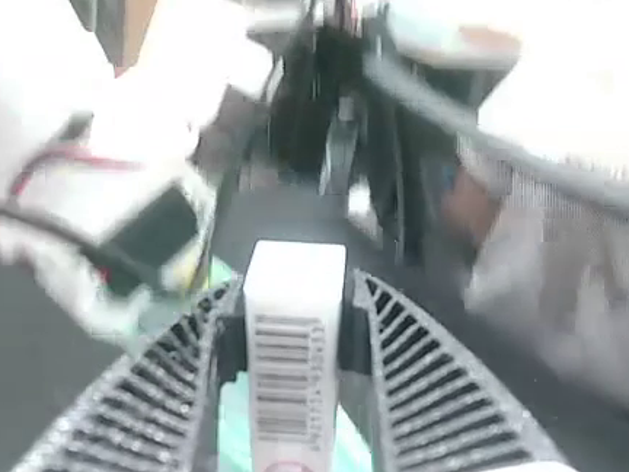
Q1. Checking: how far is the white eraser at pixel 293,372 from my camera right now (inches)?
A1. 5.1

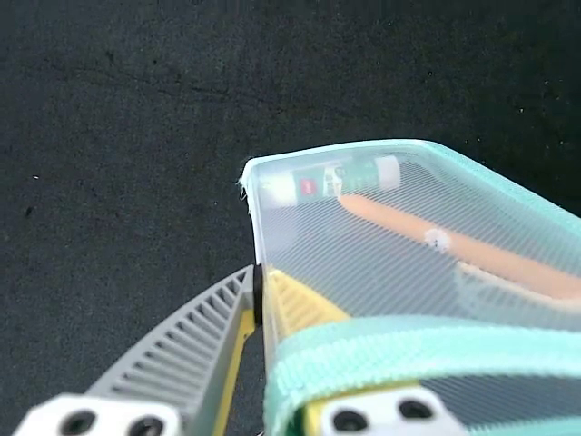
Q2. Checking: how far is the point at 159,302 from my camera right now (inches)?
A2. 10.7

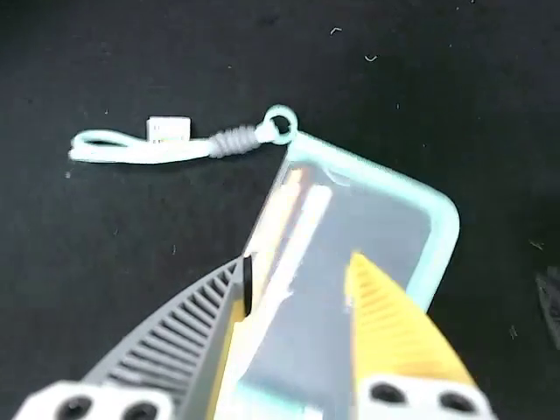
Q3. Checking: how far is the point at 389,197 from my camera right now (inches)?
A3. 10.8

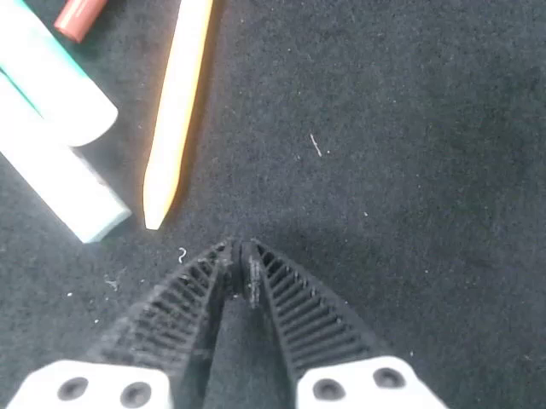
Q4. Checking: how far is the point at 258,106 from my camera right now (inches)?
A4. 5.9

